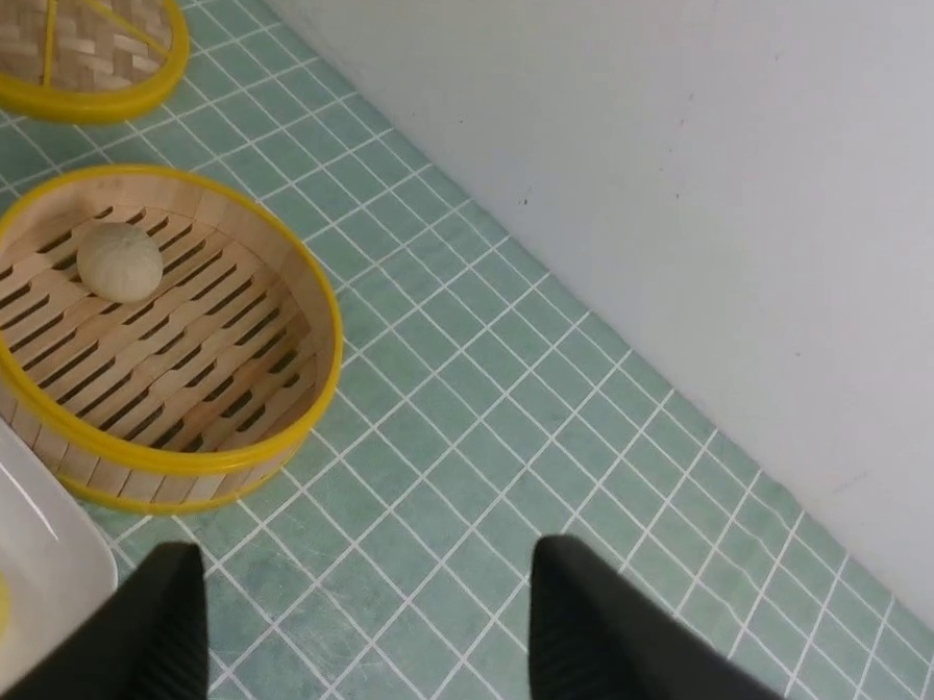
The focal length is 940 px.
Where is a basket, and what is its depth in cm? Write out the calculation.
Pixel: (163, 393)
Edge pixels: (20, 200), (283, 463)
Size in pixels = √((283 − 20)² + (463 − 200)²) = 372 px
Real size ≈ 22.6 cm
Distance = focal length × real size ÷ size in pixels = 940 × 22.6 ÷ 372 = 57.1 cm
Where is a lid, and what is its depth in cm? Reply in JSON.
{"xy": [83, 70], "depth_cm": 73.0}
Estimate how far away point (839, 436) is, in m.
0.745
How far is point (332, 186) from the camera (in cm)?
80.2
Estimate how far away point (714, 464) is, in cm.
78.8
